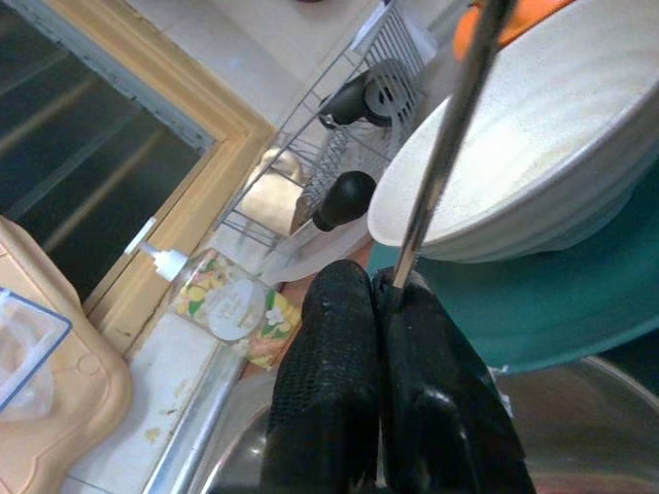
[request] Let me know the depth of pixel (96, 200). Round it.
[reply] around 57 cm
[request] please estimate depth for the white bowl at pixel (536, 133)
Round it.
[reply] around 24 cm
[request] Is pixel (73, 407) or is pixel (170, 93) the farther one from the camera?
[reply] pixel (170, 93)
